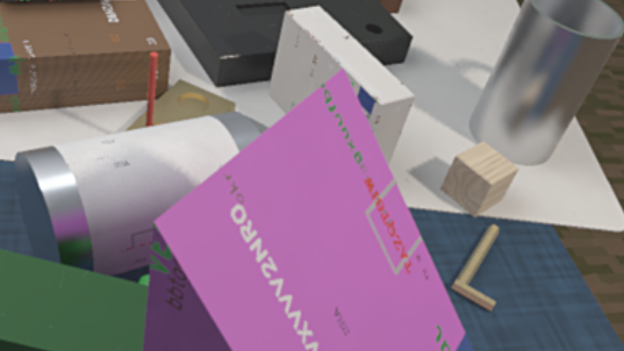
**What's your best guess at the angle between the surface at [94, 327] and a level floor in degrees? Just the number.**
0

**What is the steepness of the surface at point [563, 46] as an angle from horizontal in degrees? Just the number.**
90

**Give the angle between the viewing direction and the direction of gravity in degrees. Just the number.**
50

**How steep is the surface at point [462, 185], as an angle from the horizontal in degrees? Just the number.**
90

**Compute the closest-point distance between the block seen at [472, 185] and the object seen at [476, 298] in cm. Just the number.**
1.1

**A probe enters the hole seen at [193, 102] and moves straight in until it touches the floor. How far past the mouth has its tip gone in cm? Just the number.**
0.4

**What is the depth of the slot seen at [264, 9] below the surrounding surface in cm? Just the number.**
0.3

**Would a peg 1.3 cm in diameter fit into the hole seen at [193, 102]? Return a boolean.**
true

